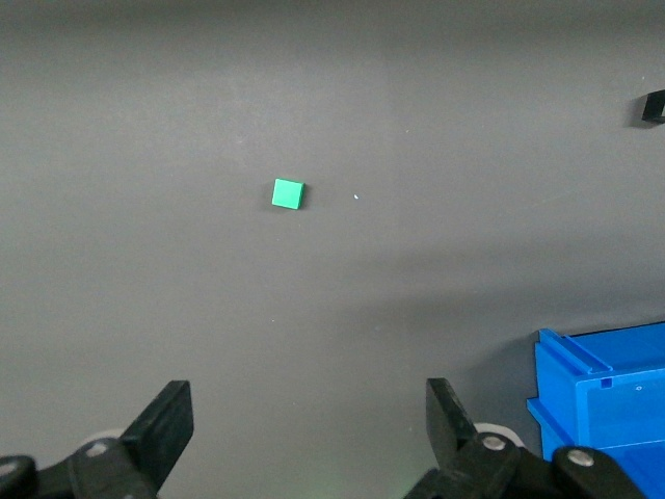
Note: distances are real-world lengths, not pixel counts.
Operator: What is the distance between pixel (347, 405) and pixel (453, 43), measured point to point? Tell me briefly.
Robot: Approximately 555 millimeters.
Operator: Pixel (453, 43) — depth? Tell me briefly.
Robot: Depth: 531 millimeters.
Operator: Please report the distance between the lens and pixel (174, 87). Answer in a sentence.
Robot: It's 547 millimeters away.
